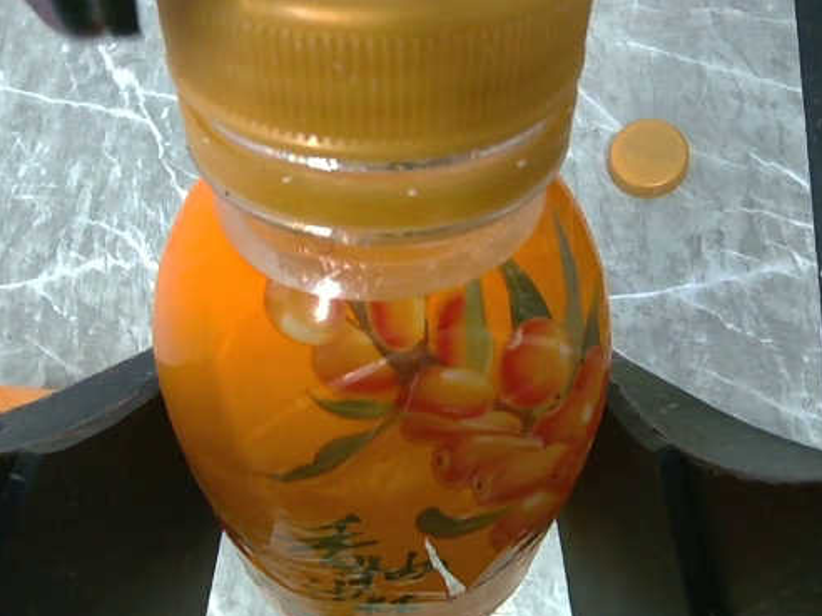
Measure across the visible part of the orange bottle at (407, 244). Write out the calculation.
Actual size ≈ 5.3 cm
Edges: (167, 246), (591, 244)
Apparent size = √((591 − 167)² + (246 − 244)²) = 424 px
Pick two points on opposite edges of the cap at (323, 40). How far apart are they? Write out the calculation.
Actual size ≈ 3.5 cm
Edges: (166, 40), (583, 40)
Apparent size = 583 − 166 = 417 px
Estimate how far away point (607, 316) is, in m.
0.085
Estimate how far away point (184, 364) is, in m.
0.076
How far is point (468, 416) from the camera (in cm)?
7.1
